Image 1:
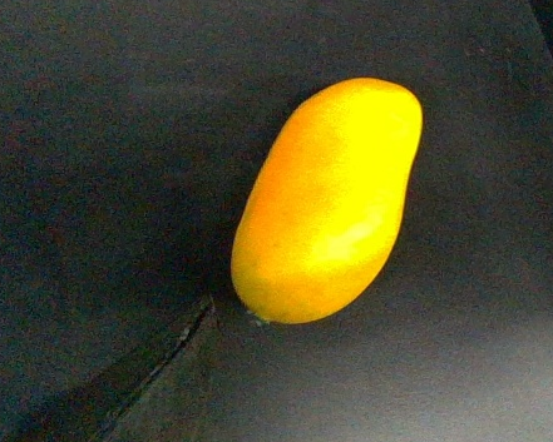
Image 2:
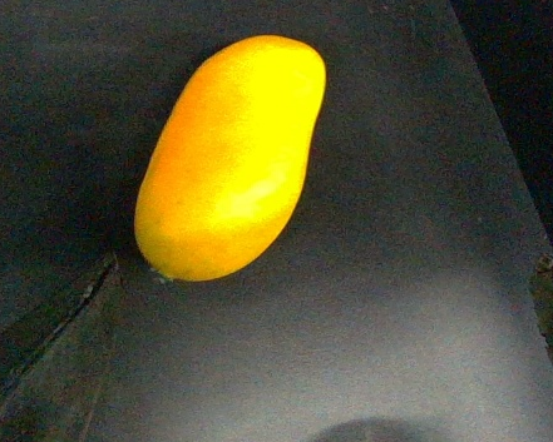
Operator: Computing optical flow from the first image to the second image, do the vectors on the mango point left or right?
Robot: left
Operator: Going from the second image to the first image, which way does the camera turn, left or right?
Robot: left
